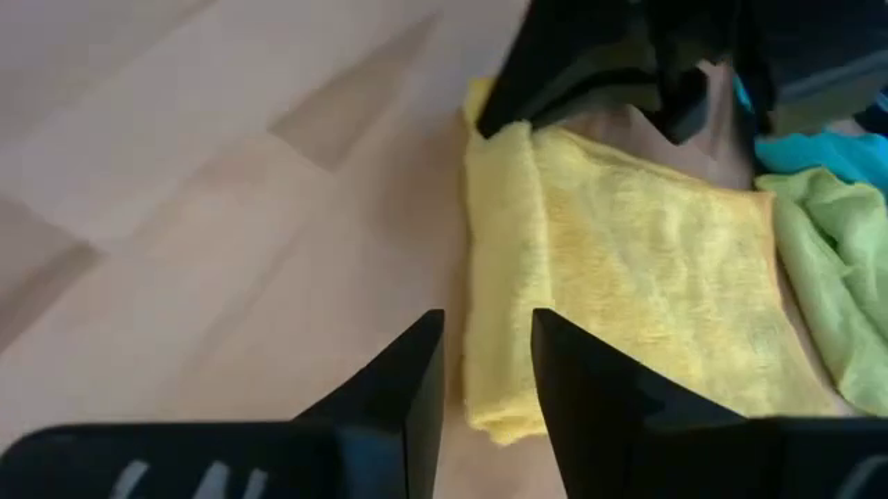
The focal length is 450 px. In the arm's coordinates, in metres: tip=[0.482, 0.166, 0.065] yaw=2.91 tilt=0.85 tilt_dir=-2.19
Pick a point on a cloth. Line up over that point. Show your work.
Cloth: at (615, 243)
Spot straight below the gripper: (408, 366)
Error right in the image ≈ 0.091 m
Error up in the image ≈ 0.058 m
Image right, in the arm's axes = (cos(yaw), sin(yaw)) = (cos(2.91), sin(2.91)) = (-0.973, 0.230)
Image up, in the arm's axes = (-sin(yaw), cos(yaw)) = (-0.230, -0.973)
Move = error right × image right + error up × image up = 0.091 × (-0.973, 0.230) + 0.058 × (-0.230, -0.973) = (-0.102, -0.036) m
New position = tip + move = (0.482, 0.166) + (-0.102, -0.036) = (0.380, 0.130) m
Length of the move = √((-0.102)² + (-0.036)²) = 0.108 m
Lined up before the move (within 0.02 m)? 0.108 ≥ 0.02, so no
